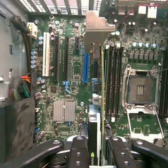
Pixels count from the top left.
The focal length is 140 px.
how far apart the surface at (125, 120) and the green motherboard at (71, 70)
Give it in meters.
approximately 0.157 meters
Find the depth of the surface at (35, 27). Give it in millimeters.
approximately 275 millimeters
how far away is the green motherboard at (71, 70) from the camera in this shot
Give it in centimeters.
approximately 28.8 centimeters
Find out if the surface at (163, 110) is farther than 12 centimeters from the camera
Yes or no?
yes
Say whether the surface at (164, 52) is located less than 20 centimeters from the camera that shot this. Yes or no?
no
